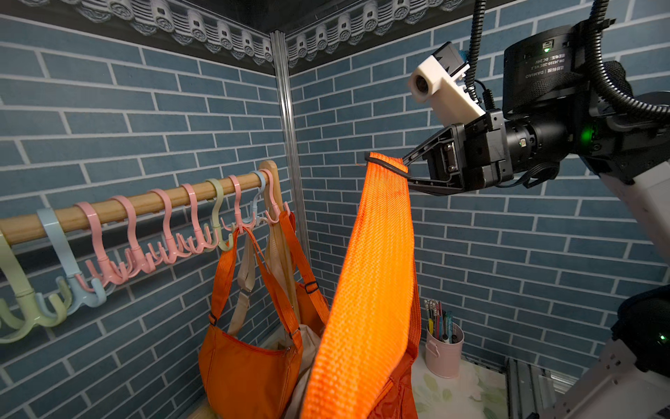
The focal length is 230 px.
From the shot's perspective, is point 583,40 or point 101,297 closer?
point 583,40

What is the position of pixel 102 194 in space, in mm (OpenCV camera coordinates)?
(-448, -57, 469)

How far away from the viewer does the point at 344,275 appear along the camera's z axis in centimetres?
13.2

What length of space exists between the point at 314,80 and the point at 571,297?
0.903m

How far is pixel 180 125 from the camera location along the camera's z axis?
1.879ft

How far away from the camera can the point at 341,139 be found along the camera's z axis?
77.8 cm

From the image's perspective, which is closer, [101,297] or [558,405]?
[101,297]

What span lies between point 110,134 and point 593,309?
1.124 m

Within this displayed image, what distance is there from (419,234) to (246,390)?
1.997ft

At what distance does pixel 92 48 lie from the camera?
433mm

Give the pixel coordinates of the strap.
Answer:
(369, 290)

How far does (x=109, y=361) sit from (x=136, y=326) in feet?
0.243

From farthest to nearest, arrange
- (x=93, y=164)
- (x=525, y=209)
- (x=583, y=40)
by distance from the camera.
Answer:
(x=525, y=209) → (x=93, y=164) → (x=583, y=40)

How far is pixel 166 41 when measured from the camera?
1.728 ft

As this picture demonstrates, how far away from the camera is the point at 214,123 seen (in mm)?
641

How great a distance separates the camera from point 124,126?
0.484 m

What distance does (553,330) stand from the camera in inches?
24.23

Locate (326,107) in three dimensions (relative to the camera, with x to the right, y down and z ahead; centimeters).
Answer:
(-0.5, -35.9, 77.5)
